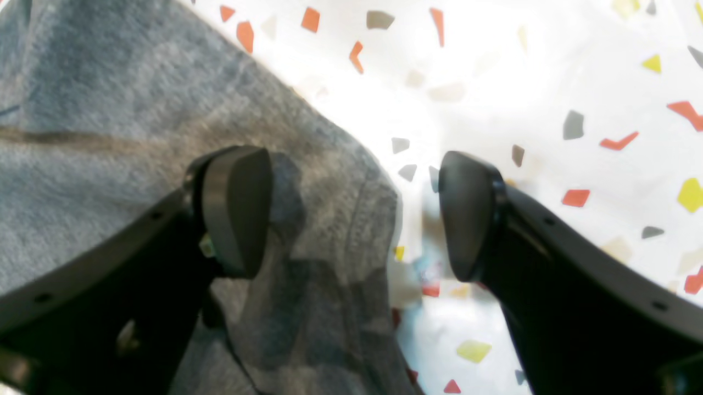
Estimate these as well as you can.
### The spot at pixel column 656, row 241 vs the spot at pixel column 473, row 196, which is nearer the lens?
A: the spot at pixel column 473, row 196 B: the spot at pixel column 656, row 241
A: the spot at pixel column 473, row 196

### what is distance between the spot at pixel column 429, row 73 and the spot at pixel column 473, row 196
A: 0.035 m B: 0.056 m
B: 0.056 m

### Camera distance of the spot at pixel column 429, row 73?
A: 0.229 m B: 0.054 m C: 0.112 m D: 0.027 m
C: 0.112 m

